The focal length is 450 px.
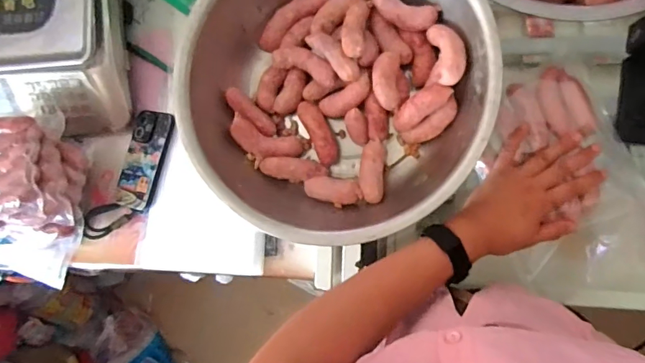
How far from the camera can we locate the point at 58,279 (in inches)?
31.91

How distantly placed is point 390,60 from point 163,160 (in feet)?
1.314

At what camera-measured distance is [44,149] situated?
0.704m

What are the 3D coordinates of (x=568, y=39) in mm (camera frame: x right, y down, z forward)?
(502, -289, 855)

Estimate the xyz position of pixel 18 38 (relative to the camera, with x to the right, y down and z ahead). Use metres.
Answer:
(-0.454, -0.218, 0.727)

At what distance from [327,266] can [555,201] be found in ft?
0.980

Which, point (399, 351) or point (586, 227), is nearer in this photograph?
point (399, 351)

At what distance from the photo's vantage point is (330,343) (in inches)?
16.57

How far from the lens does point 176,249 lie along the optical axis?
758 mm

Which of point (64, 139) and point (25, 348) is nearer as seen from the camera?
point (64, 139)

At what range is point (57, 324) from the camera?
58.37 inches

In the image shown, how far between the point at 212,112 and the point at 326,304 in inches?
11.73

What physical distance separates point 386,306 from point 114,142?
56.8 cm

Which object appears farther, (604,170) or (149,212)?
(149,212)

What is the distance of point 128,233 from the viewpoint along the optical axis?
76.9 centimetres

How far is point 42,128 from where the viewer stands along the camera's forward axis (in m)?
0.700

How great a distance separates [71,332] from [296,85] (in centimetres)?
130.9

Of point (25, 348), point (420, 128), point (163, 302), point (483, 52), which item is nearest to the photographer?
point (483, 52)

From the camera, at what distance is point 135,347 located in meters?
1.492

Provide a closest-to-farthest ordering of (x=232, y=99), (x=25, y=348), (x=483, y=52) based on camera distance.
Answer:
(x=483, y=52)
(x=232, y=99)
(x=25, y=348)

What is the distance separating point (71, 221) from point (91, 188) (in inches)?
3.39

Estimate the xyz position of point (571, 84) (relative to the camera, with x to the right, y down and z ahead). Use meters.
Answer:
(0.310, -0.120, 0.524)

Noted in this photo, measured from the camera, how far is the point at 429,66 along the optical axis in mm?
561
